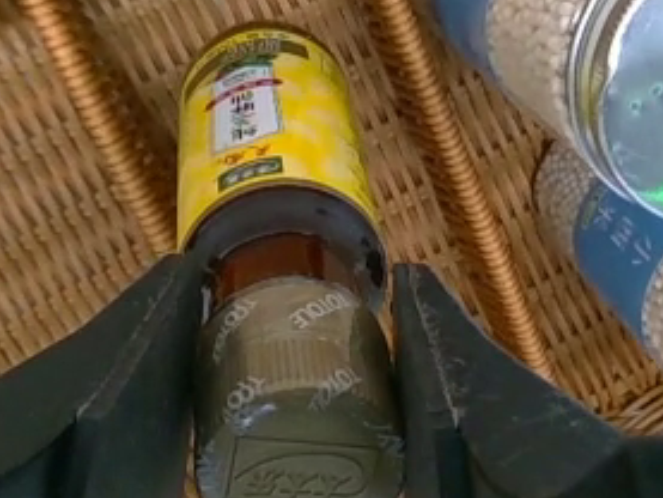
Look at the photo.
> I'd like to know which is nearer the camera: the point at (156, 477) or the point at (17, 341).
point at (156, 477)
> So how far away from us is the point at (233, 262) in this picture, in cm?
14.7
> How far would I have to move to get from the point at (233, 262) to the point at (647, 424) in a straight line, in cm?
27.3
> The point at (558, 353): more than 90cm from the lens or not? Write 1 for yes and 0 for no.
0
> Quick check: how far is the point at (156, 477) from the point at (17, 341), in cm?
22.8
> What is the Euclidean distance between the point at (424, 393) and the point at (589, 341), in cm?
28.7
